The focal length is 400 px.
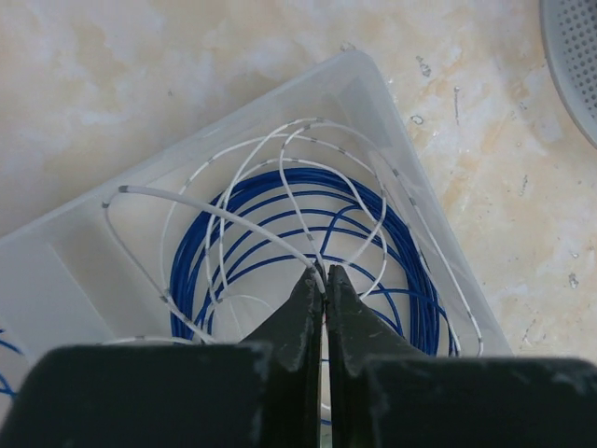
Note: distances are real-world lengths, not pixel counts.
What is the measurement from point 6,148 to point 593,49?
11.25 inches

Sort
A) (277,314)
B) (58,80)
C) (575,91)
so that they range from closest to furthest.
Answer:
1. (277,314)
2. (58,80)
3. (575,91)

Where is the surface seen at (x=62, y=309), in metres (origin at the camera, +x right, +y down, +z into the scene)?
(-0.100, 0.036, 0.178)

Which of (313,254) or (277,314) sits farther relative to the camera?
(313,254)

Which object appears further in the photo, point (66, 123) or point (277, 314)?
point (66, 123)

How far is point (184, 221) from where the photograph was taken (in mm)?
185

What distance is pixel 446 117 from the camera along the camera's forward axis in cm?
19.6

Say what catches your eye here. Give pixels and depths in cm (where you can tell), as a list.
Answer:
- clear plastic tray (36, 271)
- whitish cable (205, 207)
- blue coil (316, 174): 18.3 cm

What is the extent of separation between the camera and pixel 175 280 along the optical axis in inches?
7.25

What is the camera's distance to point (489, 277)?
209 mm

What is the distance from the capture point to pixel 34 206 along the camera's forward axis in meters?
0.181

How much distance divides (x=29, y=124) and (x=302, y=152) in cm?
11.6

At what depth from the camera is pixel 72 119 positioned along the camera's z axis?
0.584 ft

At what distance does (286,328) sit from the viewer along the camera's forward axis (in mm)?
90

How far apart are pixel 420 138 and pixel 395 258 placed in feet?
0.198

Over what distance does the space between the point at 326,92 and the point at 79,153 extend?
11.1cm

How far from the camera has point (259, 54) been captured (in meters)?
0.183

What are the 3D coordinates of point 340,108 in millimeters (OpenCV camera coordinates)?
(20, -54, 187)
